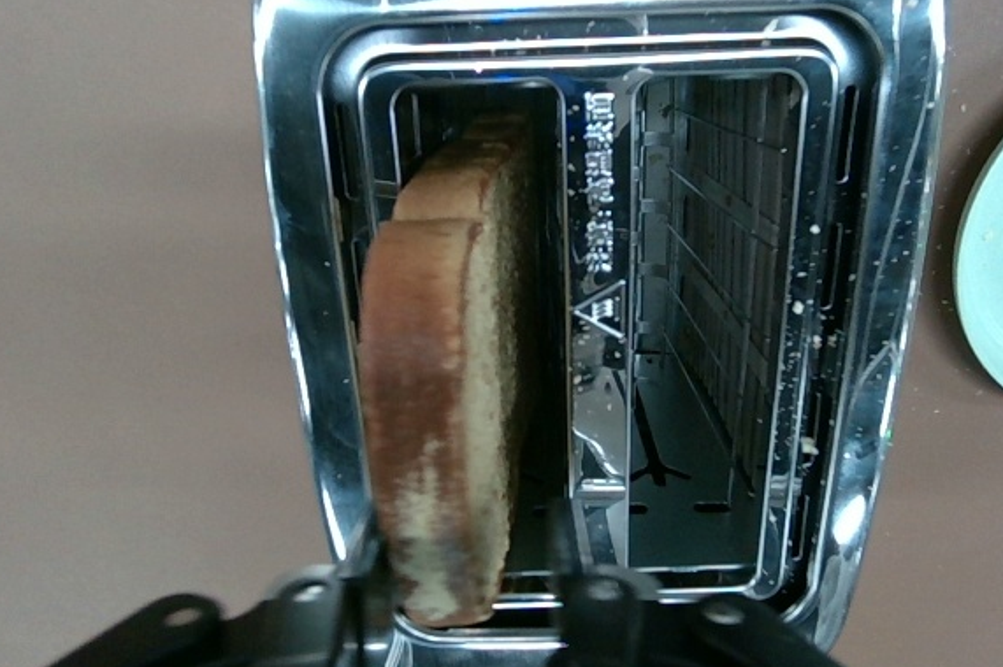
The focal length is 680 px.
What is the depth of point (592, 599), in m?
0.114
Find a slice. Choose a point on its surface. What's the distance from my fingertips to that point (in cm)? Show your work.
Where the fingertips would meet: pixel (474, 534), depth ≈ 16.4 cm
Slice: pixel (448, 394), depth ≈ 12.1 cm
Ahead = object depth - fingertip depth = 12.1 - 16.4 = -4.3 cm
Right of the fingertips ≈ -0.2 cm
Down from the fingertips ≈ -4.2 cm
Straight-line distance = √(ahead² + right² + down²) = √((-4.3)² + (-0.2)² + (-4.2)²) = 6.0 cm
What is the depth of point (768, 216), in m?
0.165
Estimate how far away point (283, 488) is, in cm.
39.6
